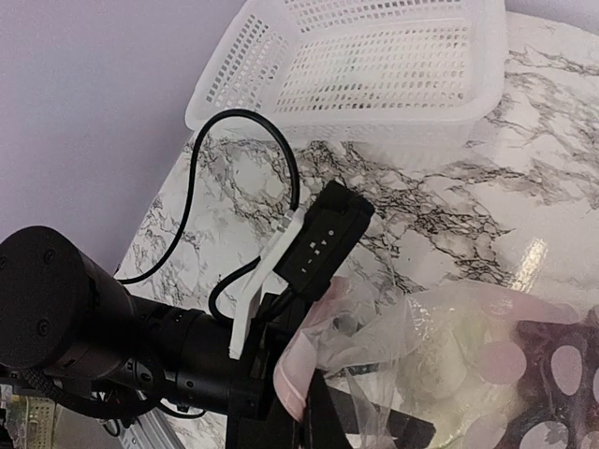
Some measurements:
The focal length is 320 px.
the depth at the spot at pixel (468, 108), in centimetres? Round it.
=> ~18 centimetres
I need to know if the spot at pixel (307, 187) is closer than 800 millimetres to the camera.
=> yes
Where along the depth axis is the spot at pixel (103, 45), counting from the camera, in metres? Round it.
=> ~0.44 metres
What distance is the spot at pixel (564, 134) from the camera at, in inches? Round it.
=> ~9 inches
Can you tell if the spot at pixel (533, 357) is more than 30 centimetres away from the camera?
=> no
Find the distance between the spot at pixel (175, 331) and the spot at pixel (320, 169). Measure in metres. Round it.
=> ~0.26 metres
